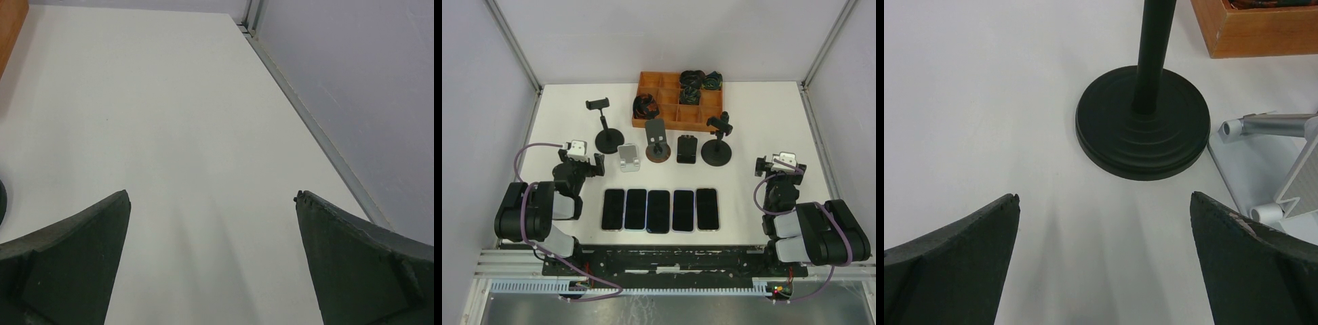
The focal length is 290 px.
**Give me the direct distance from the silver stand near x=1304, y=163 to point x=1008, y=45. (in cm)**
28.7 cm.

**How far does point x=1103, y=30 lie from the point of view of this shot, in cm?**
31.7 cm.

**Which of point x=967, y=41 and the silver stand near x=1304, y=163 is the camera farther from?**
Point x=967, y=41.

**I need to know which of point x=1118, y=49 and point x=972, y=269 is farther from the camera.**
Point x=1118, y=49.

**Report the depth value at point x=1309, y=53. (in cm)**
28.8 cm.

